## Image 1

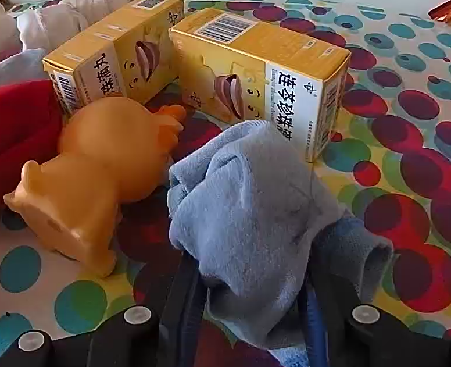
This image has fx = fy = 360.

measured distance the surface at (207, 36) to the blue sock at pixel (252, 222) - 101 millimeters
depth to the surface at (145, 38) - 177 millimeters
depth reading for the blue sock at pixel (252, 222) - 92 millimeters
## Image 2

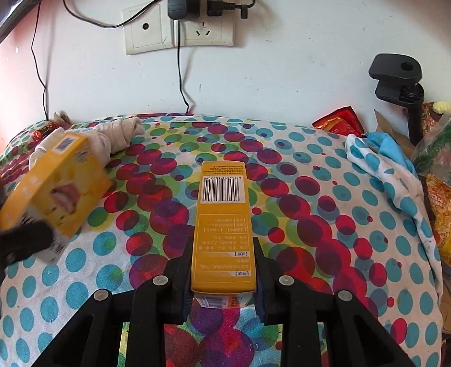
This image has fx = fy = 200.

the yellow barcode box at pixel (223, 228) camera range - 94 millimeters
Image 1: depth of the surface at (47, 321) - 126 millimeters
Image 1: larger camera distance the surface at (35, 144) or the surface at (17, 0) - the surface at (17, 0)
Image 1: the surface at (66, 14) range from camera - 204 millimeters
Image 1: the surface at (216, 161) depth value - 99 millimeters
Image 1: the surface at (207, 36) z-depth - 155 millimeters
